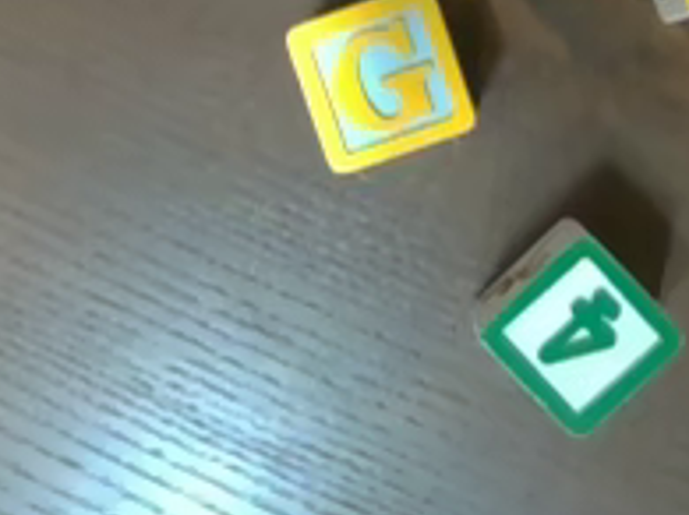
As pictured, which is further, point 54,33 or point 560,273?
point 54,33

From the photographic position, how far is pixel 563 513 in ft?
0.856

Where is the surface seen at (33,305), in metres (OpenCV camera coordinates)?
(-0.069, 0.010, 0.264)

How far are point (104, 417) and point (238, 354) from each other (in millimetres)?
34

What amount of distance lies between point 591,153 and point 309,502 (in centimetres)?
10.1

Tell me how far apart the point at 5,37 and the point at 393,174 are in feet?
0.298

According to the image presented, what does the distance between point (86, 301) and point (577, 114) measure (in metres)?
0.117

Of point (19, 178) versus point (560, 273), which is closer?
point (560, 273)

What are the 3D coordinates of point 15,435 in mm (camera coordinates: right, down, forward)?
(-73, 39, 268)

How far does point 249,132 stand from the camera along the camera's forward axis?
0.835 ft

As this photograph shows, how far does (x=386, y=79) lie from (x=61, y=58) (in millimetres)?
79

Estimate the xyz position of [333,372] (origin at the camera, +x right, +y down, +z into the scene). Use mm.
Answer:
(-2, 25, 260)

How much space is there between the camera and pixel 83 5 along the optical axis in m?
0.253

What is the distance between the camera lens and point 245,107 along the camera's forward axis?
254 millimetres

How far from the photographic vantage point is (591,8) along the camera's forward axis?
24.4 cm

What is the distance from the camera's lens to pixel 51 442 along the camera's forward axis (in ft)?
0.879

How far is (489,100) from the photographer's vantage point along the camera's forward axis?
0.817 feet

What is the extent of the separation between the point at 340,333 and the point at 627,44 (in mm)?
90

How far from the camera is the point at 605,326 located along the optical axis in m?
0.224

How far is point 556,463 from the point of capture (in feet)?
0.851

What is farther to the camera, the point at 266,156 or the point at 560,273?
the point at 266,156
